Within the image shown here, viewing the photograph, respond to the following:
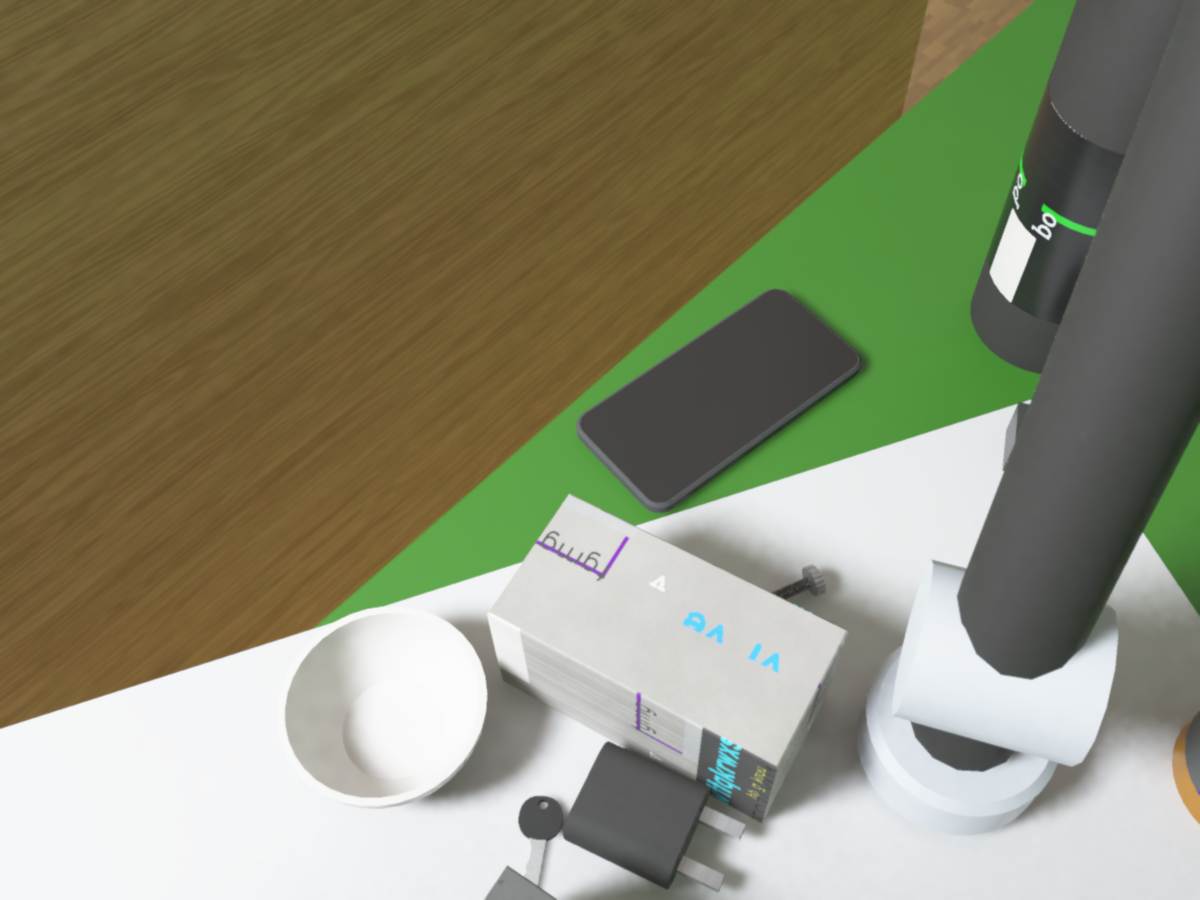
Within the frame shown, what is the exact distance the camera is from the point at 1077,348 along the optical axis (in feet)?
1.127

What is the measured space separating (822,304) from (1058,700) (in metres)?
0.295

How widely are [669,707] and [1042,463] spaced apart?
0.173 m

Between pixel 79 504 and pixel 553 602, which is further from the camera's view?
pixel 79 504

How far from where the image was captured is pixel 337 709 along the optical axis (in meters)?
0.539

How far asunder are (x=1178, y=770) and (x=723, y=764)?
196 millimetres

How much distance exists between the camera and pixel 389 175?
3.096 ft

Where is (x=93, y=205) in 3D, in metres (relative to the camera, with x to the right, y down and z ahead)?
(-0.309, -0.149, 0.755)

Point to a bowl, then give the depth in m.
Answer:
[382, 707], 0.542 m

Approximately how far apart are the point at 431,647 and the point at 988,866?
0.249 m

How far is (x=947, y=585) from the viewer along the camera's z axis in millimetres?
439

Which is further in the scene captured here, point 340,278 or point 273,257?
point 340,278

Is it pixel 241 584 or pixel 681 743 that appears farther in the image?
pixel 241 584

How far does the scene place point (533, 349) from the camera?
1.271 meters

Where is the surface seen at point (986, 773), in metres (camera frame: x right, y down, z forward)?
(0.152, 0.128, 0.488)

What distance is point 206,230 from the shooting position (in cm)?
83.6

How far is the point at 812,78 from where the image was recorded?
138.6cm

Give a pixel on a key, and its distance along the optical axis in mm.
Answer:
[539, 830], 512 mm

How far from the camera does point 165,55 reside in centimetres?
73.0
